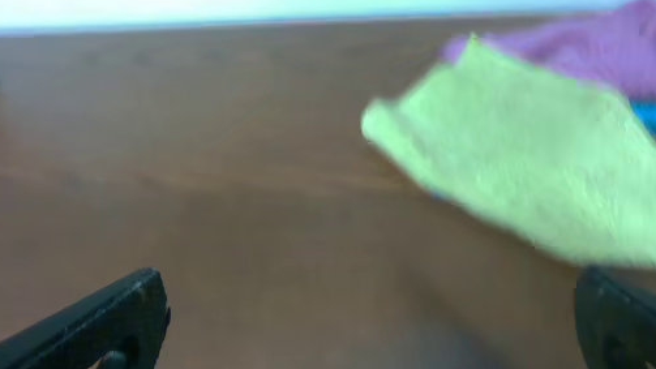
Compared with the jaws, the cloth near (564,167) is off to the right.
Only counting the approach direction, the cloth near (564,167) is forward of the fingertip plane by twenty centimetres.
